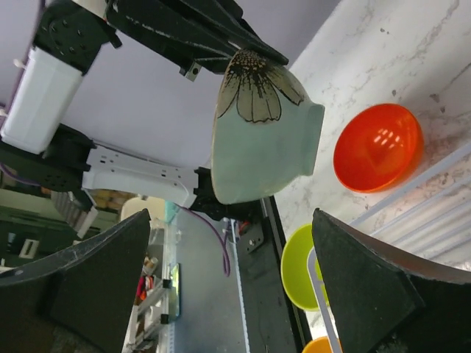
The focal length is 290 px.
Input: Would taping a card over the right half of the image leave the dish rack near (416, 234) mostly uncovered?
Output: no
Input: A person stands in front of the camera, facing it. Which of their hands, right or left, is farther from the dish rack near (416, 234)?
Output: right
